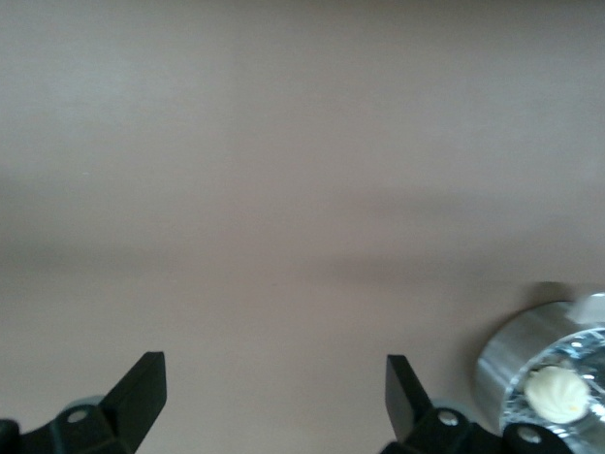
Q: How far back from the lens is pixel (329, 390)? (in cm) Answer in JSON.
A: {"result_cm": 55}
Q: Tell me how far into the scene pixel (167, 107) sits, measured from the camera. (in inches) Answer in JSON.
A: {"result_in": 18}
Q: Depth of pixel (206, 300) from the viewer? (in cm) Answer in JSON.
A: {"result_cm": 51}
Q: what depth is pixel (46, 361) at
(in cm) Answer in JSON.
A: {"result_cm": 52}
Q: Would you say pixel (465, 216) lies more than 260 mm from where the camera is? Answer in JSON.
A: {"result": true}
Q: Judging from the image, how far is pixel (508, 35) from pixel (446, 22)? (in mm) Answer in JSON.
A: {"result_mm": 78}
